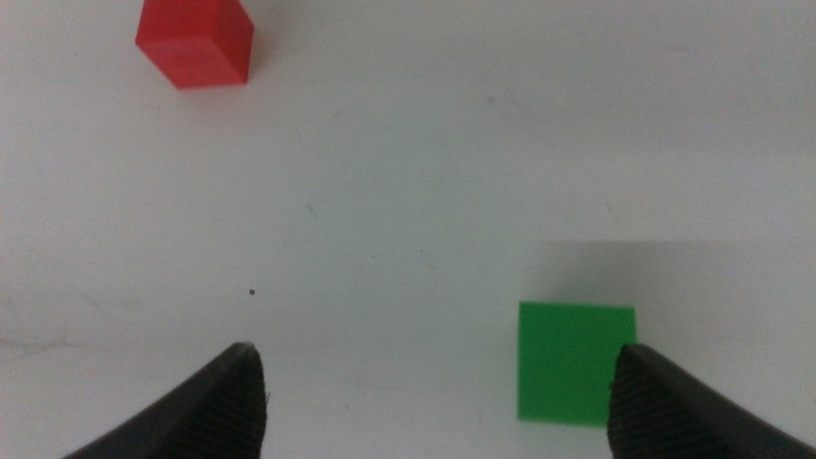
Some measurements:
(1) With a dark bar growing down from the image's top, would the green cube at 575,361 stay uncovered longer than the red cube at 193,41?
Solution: yes
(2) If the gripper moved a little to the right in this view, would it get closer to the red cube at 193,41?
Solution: no
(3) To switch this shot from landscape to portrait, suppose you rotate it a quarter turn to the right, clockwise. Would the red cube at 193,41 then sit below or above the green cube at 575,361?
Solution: above
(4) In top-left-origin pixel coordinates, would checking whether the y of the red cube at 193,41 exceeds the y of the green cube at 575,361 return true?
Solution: no
